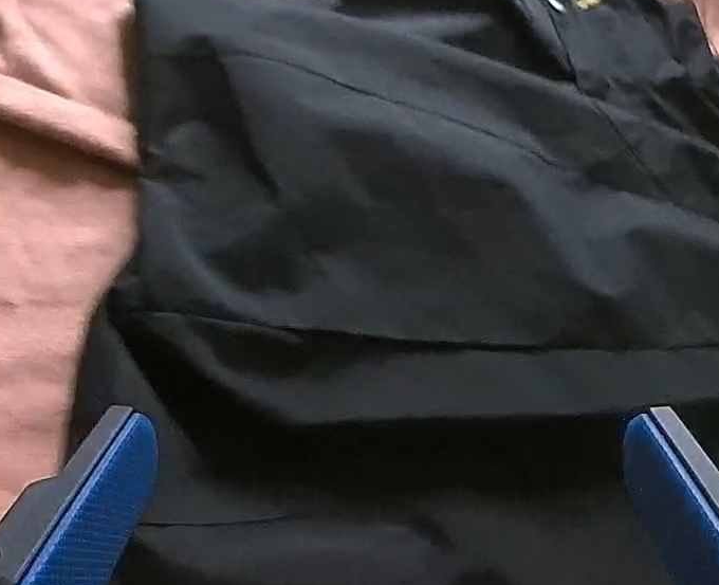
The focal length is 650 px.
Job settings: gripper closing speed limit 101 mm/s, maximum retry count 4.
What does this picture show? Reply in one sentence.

A black garment lies loosely creased on a pinkish-brown cloth surface, with the two blue-padded fingers of a gripper reaching in from the bottom corners.

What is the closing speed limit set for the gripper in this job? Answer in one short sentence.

The gripper's closing speed limit is 101 mm/s.

Find the difference in distance from the camera, pixel [677, 60] versus the large black garment at [444, 218]. Answer in a sentence.

Pixel [677, 60] is more remote from the camera than the large black garment at [444, 218] by 154mm.

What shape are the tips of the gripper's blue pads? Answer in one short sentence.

The tips of the blue pads are rounded.

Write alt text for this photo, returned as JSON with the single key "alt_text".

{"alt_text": "Close view of dark, wrinkled clothing on a pinkish cloth, seen between two gripper fingers"}

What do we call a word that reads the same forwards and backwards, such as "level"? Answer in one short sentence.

Such a word is called a palindrome.

